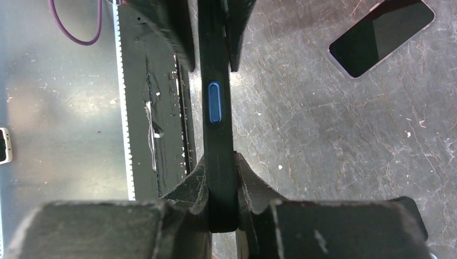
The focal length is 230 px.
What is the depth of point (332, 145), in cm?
38.2
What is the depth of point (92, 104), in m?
0.482
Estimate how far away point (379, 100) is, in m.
0.367
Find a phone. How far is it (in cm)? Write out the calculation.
Position in the image: (397, 18)
Edge pixels: (367, 14), (394, 49)
Apparent span = sqrt((394 - 367)^2 + (49 - 14)^2) = 44 px
True span: about 7.0 cm
Distance from the camera = focal length * true span / apparent span = 230 * 7.0 / 44 = 36.6 cm
